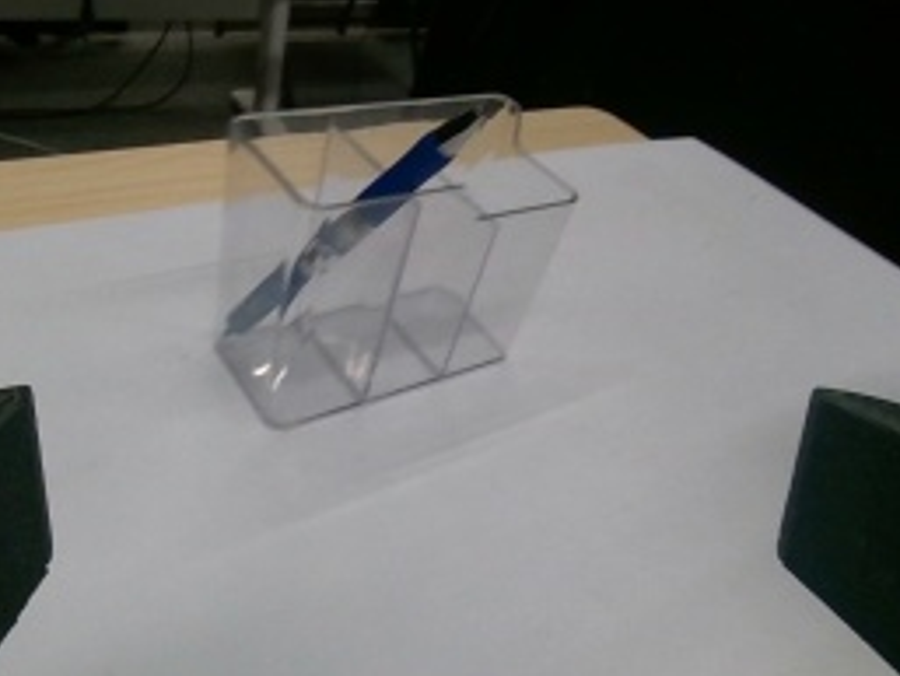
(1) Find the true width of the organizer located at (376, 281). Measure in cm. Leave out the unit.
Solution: 13.3
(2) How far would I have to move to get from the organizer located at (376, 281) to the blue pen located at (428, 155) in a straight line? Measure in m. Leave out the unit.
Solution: 0.048
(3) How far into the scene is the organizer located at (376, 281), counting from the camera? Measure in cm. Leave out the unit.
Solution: 26.8
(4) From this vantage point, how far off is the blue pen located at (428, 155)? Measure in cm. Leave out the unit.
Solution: 23.8
